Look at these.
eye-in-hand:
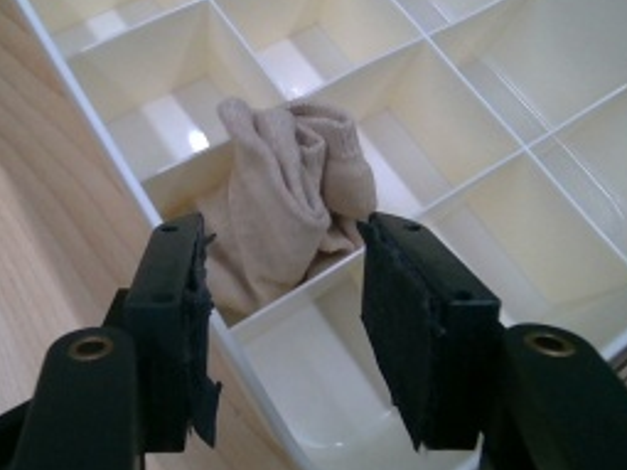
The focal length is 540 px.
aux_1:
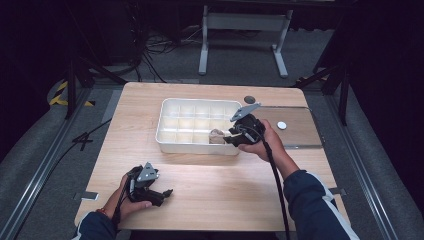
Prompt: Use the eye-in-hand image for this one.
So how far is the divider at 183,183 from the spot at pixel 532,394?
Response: About 5.8 inches.

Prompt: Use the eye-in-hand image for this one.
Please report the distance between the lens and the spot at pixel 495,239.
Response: Roughly 9.4 inches.

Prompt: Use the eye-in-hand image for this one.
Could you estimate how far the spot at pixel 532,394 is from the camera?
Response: 2.5 inches, roughly.

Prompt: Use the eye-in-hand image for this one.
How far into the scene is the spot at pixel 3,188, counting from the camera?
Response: Close to 8.2 inches.

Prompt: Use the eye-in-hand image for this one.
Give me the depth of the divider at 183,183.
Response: Roughly 7.4 inches from the viewpoint.

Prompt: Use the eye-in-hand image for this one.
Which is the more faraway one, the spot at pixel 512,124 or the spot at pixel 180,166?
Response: The spot at pixel 512,124 lies farther out.

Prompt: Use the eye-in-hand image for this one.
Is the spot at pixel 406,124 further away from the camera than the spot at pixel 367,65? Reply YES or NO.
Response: YES

